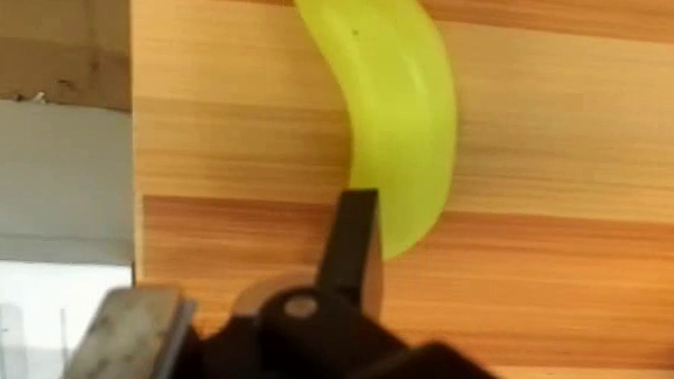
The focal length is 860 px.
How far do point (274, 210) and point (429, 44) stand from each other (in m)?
0.076

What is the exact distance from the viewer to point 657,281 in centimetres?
27.3

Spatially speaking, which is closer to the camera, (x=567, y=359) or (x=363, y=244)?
(x=363, y=244)

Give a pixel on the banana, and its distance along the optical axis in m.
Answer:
(406, 104), 0.214 m

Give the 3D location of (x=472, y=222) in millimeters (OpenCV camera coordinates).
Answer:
(42, 10, 262)

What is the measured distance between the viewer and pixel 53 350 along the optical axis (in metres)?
0.286

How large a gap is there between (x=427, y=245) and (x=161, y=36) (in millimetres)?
100

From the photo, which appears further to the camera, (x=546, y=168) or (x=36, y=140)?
(x=36, y=140)

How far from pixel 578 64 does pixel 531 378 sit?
11.7cm

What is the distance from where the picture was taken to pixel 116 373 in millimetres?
106

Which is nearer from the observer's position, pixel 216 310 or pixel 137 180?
pixel 137 180

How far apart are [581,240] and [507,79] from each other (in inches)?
2.45

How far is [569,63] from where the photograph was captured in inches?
9.24

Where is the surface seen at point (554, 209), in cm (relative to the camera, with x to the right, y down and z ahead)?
(6.7, 0.6, 25.9)

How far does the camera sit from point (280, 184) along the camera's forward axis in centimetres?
25.6

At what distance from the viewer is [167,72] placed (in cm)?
23.8

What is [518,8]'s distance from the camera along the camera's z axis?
226 mm

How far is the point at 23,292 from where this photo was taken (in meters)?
0.275
